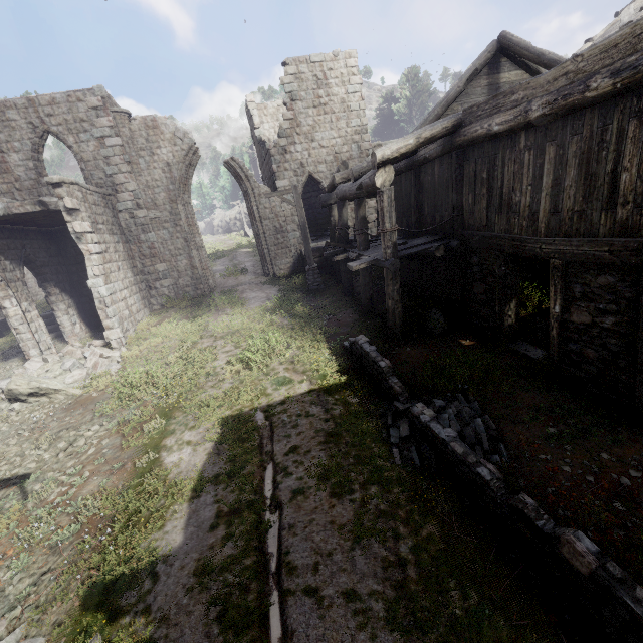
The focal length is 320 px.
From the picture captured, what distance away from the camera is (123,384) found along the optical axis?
9.34 metres

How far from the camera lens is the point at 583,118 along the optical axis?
5.28m

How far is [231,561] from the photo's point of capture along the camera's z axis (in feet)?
14.1

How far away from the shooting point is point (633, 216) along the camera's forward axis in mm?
4820

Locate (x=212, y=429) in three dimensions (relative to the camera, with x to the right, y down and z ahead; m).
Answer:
(-2.36, 2.34, 6.96)

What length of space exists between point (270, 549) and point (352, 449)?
6.55 ft

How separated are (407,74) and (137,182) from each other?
158 feet

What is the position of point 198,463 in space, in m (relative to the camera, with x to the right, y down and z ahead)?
(-2.29, 2.64, 5.98)

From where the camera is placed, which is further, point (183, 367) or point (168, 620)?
point (183, 367)

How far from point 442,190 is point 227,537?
9.63 m

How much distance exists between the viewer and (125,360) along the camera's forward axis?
39.1ft

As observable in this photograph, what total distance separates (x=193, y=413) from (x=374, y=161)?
7570 mm

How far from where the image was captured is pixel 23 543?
5.23m

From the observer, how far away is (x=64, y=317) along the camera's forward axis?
1520 cm

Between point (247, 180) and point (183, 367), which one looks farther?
point (247, 180)

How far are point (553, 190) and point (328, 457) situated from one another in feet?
21.1

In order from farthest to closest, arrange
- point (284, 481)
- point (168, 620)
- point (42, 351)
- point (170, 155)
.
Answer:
point (170, 155) → point (42, 351) → point (284, 481) → point (168, 620)

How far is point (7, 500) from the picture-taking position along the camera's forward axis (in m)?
6.25

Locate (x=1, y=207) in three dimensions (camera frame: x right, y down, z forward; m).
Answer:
(-10.90, -3.88, 10.95)

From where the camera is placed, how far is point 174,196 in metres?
17.2

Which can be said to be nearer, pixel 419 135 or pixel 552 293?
pixel 552 293

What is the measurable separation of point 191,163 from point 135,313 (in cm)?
852

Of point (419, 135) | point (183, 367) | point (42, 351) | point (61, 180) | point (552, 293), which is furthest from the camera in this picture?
point (42, 351)
